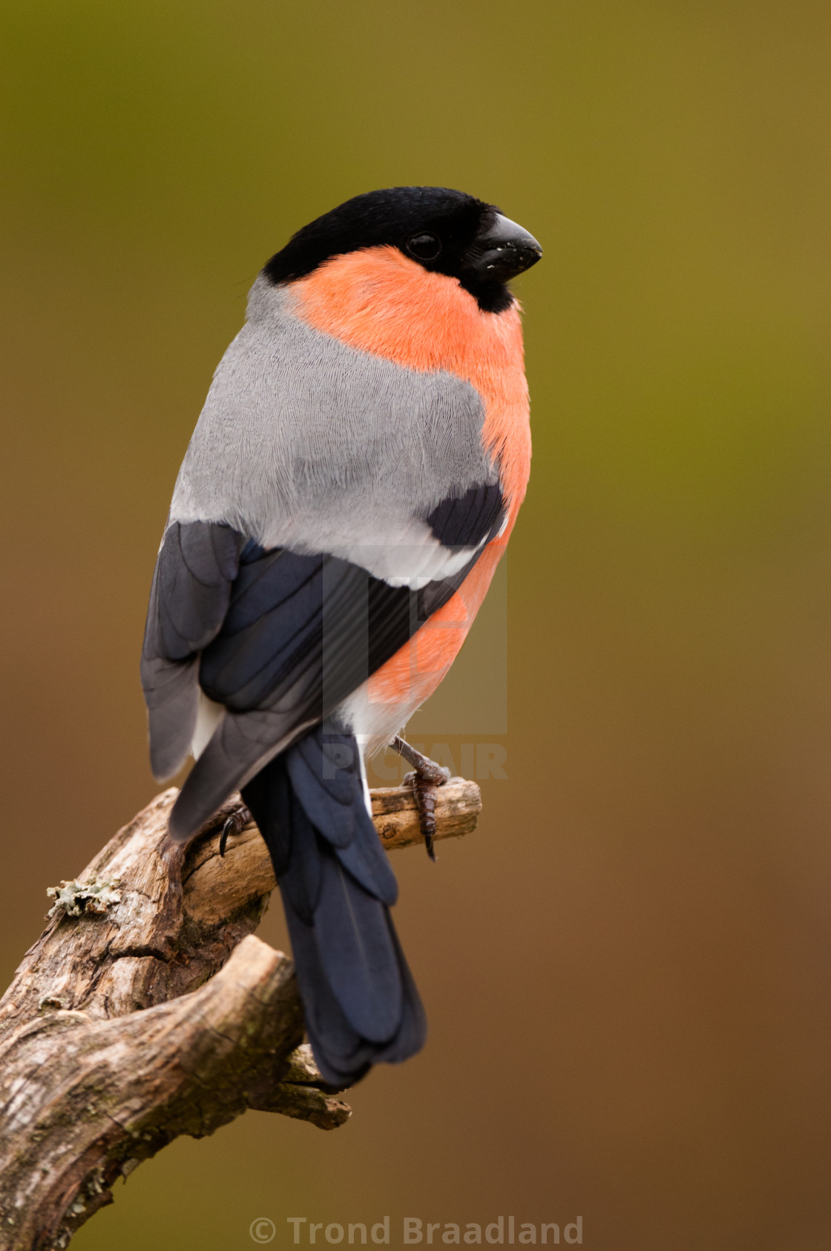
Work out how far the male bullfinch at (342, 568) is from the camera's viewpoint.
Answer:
That's 0.263 metres.
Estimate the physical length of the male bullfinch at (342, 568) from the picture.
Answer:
around 0.145 metres
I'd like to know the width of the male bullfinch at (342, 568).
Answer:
Looks like 0.053 metres.
